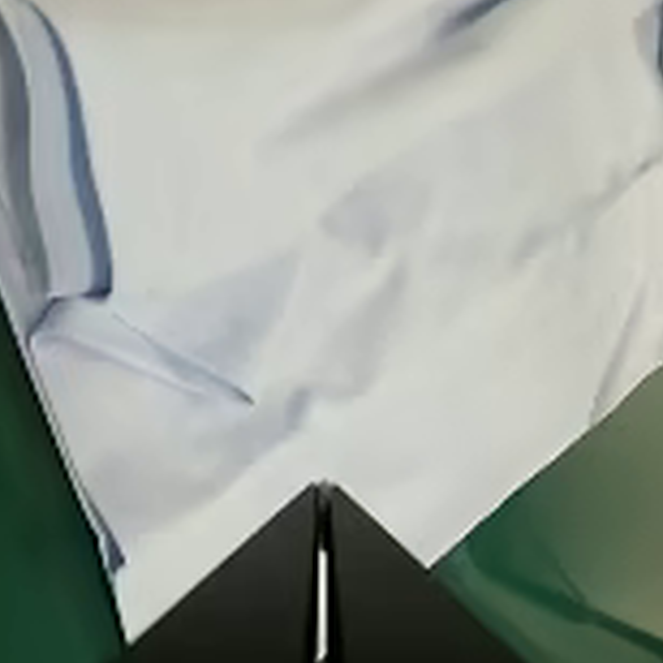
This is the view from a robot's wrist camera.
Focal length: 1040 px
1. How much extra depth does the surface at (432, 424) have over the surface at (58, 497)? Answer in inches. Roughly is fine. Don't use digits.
four inches
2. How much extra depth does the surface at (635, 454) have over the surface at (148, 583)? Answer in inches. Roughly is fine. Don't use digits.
seven inches
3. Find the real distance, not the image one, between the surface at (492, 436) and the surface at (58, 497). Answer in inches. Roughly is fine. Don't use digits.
seven inches
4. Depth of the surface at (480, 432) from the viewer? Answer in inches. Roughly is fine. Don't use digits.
seventeen inches
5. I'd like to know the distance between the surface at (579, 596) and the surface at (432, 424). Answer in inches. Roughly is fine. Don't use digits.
six inches
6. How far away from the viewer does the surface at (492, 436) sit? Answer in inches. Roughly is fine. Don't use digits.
seventeen inches
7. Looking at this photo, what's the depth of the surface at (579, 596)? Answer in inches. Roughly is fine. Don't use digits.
nineteen inches
